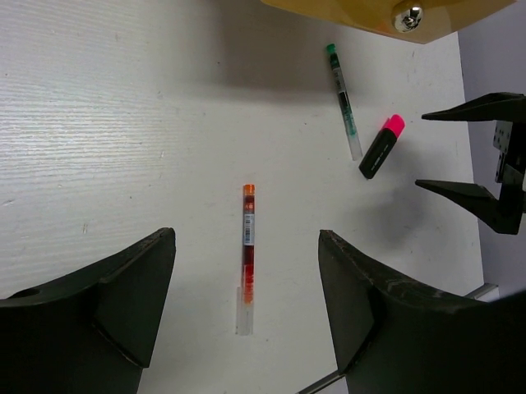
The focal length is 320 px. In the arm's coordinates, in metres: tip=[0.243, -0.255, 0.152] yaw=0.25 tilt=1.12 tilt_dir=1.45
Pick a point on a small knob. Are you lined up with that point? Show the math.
Small knob: at (408, 16)
Going straight down, the gripper lands at: (149, 235)
Offset right in the image: about 0.133 m
Offset up in the image: about 0.161 m
Image right, in the arm's axes = (cos(yaw), sin(yaw)) = (cos(0.25), sin(0.25)) = (0.969, 0.247)
Image up, in the arm's axes = (-sin(yaw), cos(yaw)) = (-0.247, 0.969)
Move = offset right * image right + offset up * image up = 0.133 * (0.969, 0.247) + 0.161 * (-0.247, 0.969) = (0.089, 0.189) m
New position = tip + move = (0.243, -0.255) + (0.089, 0.189) = (0.332, -0.066) m
Distance to move = sqrt(0.089^2 + 0.189^2) = 0.209 m
Lined up (within 0.02 m)? 0.209 >= 0.02, so no
